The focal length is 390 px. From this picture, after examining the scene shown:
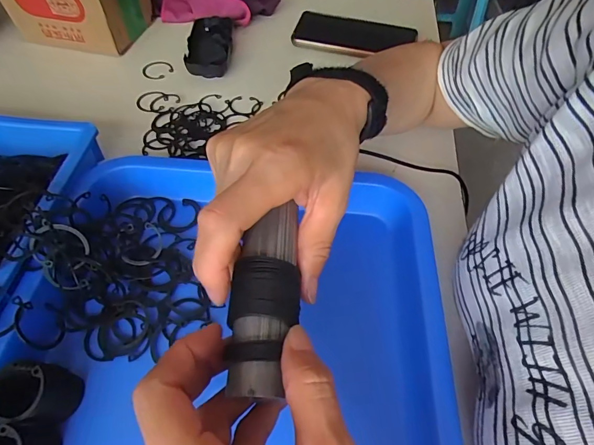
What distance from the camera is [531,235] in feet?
0.689

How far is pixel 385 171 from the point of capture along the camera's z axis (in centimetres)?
39.6

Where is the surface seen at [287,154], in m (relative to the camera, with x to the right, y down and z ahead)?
(-0.004, -0.032, 0.180)

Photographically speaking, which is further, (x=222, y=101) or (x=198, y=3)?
(x=198, y=3)

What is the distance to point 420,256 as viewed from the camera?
30.7 centimetres

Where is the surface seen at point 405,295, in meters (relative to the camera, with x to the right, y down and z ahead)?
(0.084, 0.057, 0.301)

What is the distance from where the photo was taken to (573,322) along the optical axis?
0.174 meters

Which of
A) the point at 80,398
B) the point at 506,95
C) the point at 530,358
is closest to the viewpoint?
the point at 530,358

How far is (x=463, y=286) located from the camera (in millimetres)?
262

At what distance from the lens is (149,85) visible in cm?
47.1

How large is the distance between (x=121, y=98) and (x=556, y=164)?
17.45 inches

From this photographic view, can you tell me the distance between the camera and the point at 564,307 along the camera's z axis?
0.180 m

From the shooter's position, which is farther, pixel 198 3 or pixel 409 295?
pixel 198 3

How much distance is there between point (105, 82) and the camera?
476mm

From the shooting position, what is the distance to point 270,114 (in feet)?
0.689

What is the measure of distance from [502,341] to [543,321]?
3.1cm

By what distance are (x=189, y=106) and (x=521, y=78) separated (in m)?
0.335

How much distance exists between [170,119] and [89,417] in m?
0.302

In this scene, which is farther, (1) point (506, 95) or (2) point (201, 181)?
(2) point (201, 181)

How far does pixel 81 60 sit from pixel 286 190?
46.8cm

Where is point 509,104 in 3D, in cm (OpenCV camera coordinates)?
(16.0, -8.9, 29.1)

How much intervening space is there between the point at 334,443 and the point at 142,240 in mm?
254

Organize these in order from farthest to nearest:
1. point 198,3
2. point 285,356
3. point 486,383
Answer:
1. point 198,3
2. point 486,383
3. point 285,356
